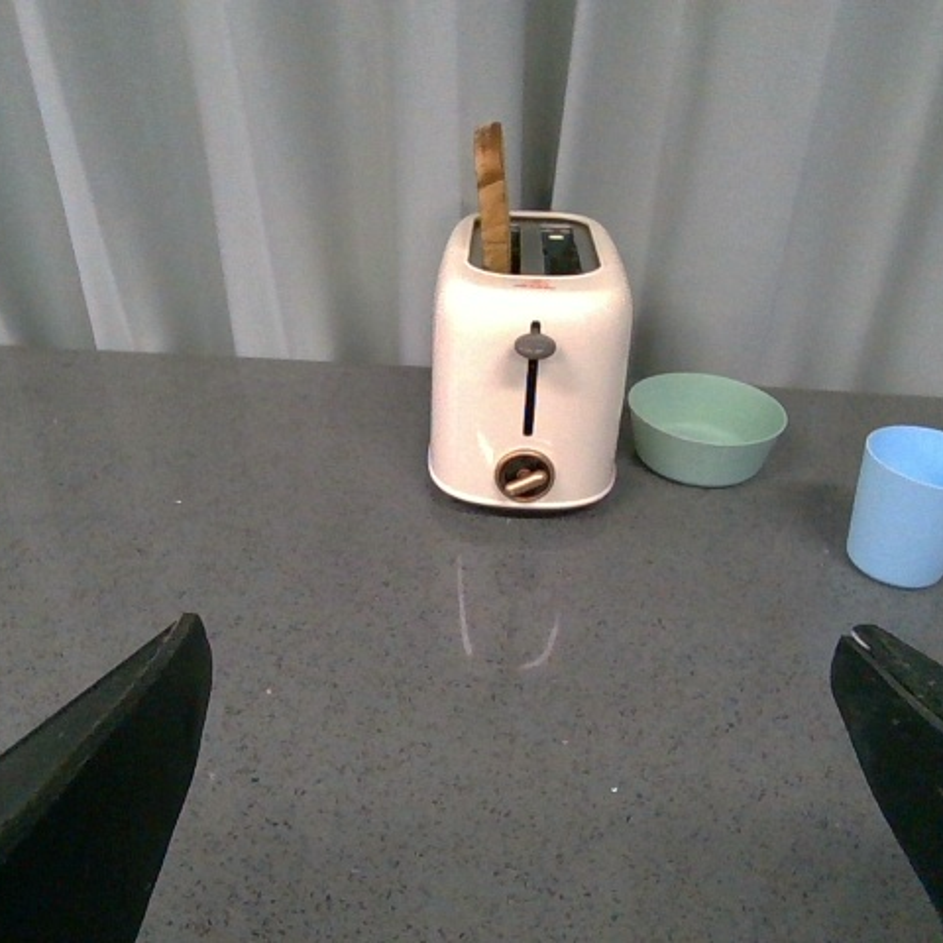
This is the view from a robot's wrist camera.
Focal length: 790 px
Working left-to-right across the frame, which of the toaster and the cup gets handled last, the toaster or the cup? Return JSON. Answer: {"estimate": "the cup"}
Copying the photo's arrangement of the cup and the toaster onto a shelf, which side would the toaster occupy, left or right? Return JSON. Answer: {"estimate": "left"}
In standard image coordinates, where y grows downward, which of the toaster or the cup has the larger y value? Return JSON. Answer: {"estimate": "the cup"}
Trimming the image from the top edge downward, which of the cup or the toaster stays visible longer? Return JSON. Answer: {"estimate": "the cup"}
